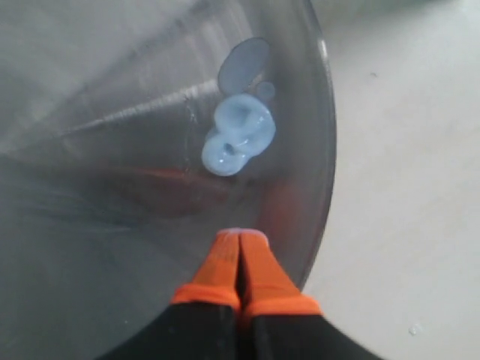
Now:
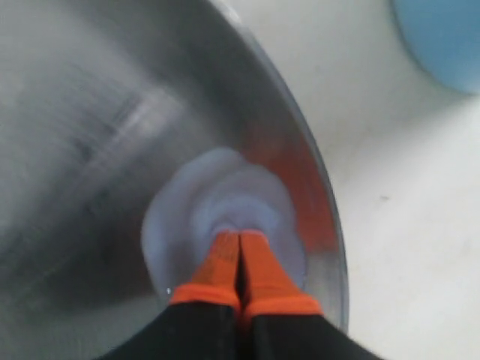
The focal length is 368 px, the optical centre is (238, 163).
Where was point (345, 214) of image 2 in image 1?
[340, 85]
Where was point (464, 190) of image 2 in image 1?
[448, 79]
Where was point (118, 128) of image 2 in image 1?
out of view
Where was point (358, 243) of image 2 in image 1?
[350, 113]
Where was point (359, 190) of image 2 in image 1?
[352, 65]
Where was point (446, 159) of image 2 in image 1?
[431, 49]
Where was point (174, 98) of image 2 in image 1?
out of view
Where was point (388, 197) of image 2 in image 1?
[378, 76]
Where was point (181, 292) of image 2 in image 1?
on the gripper
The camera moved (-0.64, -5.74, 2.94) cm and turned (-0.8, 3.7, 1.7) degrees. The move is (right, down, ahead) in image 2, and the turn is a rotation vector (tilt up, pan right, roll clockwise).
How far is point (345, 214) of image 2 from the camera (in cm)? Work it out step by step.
Match in image 1: (340, 85)
Lens distortion: small
With the camera's turn undone = (340, 85) rotated by (0.8, -3.7, -1.7) degrees = (313, 78)
Shift in y = 78 − 214 = -136 px
Pixels from centre = 78 − 163 = -85 px
Depth = (focal length × move down − pixels from centre × move ahead) / shift = (368 × (-5.74) − (-85) × 2.94) / (-136) = (-2112.32 − (-249.9)) / (-136) = -1862.42 / (-136) = 13.7 cm
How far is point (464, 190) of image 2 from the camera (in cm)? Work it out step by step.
Match in image 1: (448, 79)
Lens distortion: small
With the camera's turn undone = (448, 79) rotated by (0.8, -3.7, -1.7) degrees = (416, 71)
Shift in y = 71 − 190 = -119 px
Pixels from centre = 71 − 163 = -92 px
Depth = (focal length × move down − pixels from centre × move ahead) / shift = (368 × (-5.74) − (-92) × 2.94) / (-119) = (-2112.32 − (-270.48)) / (-119) = -1841.84 / (-119) = 15.5 cm
